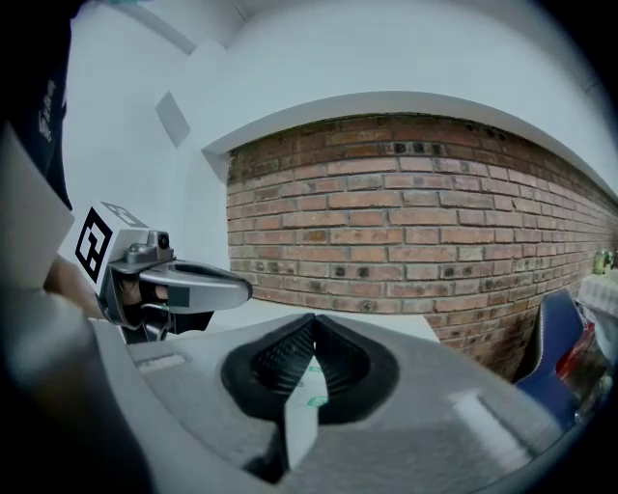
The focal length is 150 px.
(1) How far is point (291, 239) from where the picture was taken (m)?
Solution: Point (291, 239) sits about 0.533 meters away.
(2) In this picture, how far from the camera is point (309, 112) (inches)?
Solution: Around 14.5 inches.
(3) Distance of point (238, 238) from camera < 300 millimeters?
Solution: no
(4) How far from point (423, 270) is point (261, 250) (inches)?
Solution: 23.5 inches or so.
